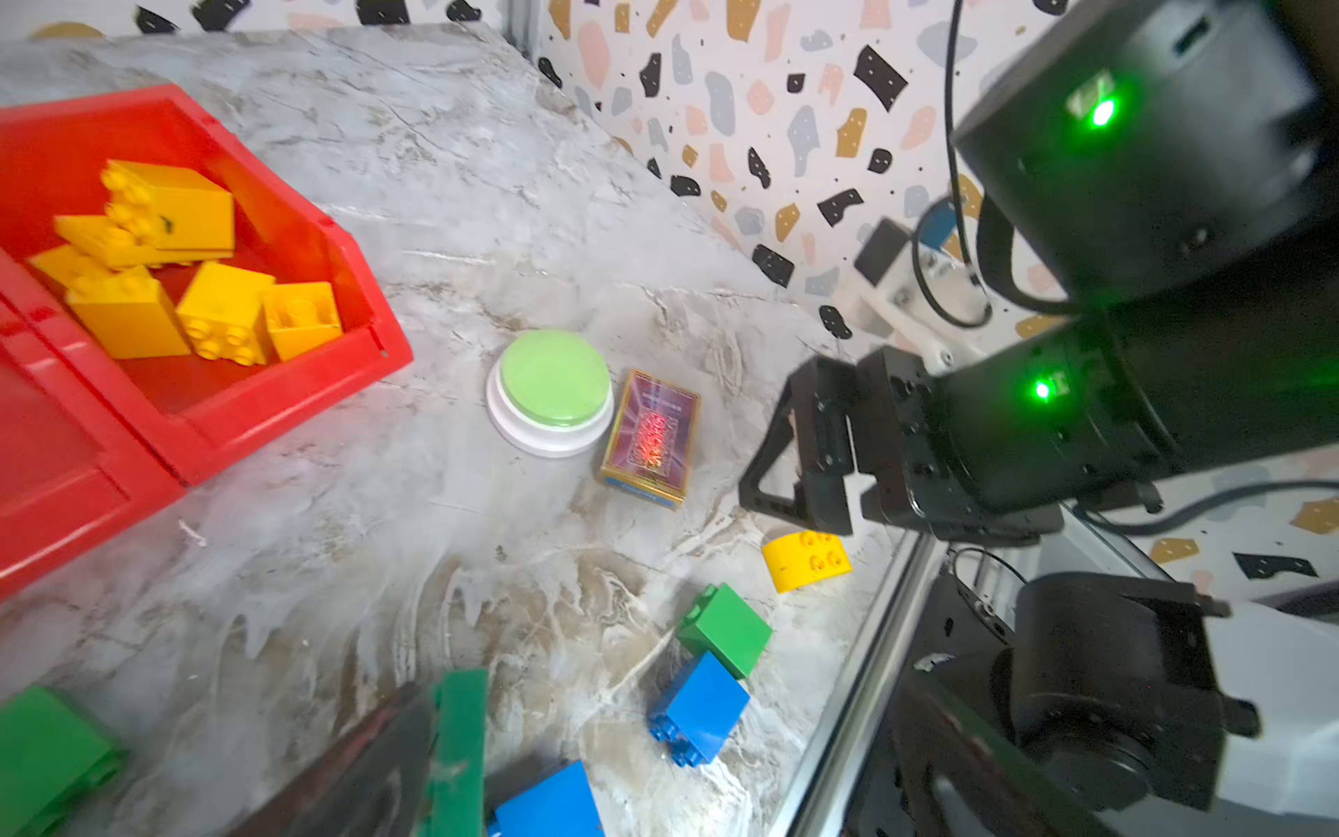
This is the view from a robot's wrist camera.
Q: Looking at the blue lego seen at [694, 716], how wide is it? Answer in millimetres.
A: 37 millimetres
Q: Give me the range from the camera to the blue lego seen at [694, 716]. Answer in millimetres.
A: 235 millimetres
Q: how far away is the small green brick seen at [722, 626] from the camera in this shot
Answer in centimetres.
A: 26.3 centimetres
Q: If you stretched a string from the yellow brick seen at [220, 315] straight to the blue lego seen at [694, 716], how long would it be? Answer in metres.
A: 0.317 metres
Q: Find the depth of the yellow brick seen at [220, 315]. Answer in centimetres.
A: 25.0 centimetres
